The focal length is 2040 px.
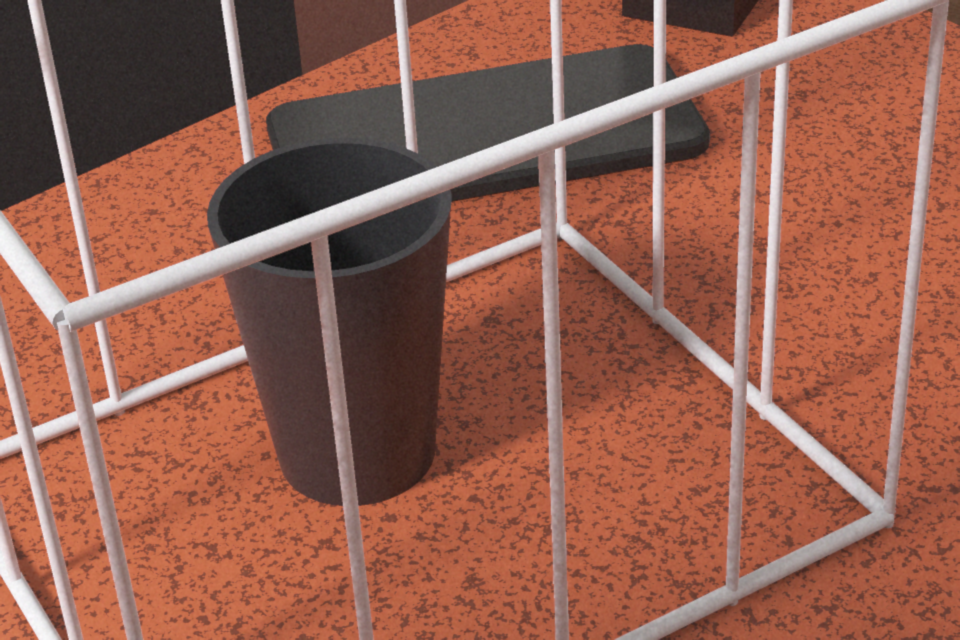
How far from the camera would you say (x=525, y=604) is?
0.569 meters

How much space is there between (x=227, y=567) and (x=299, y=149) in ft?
0.400

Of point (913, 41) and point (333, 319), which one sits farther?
point (913, 41)

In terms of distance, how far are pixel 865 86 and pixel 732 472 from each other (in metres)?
0.282

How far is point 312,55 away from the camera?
224.6 cm

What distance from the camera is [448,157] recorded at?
73.4cm

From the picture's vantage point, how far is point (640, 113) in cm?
44.6

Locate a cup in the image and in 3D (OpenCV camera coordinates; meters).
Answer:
[368,313], at (-0.030, -0.002, 0.551)

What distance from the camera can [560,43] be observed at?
0.658 m

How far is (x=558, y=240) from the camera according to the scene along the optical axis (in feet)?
2.312

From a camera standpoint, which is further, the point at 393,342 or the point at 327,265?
the point at 393,342

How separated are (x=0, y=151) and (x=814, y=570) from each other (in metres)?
0.704

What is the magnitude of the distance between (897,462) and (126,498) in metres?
0.227

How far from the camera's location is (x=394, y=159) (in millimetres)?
587

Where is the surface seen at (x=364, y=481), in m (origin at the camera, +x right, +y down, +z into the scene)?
(-0.034, 0.047, 0.597)

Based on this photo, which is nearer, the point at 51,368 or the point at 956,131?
the point at 51,368

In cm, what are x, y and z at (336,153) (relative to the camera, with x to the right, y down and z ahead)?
(-4.2, -4.8, 59.2)

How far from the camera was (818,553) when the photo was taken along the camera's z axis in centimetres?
57.3
